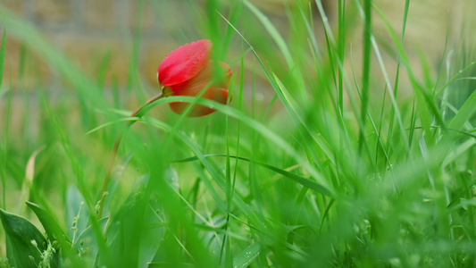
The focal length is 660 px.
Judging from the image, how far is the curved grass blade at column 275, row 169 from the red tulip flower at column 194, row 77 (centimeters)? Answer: 11.2 cm
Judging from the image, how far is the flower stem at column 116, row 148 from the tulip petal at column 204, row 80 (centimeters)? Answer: 8.0 cm
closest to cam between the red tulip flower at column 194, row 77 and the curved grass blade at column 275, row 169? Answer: The curved grass blade
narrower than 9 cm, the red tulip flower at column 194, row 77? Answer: Yes
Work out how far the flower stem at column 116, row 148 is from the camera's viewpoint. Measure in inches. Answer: 18.4 in
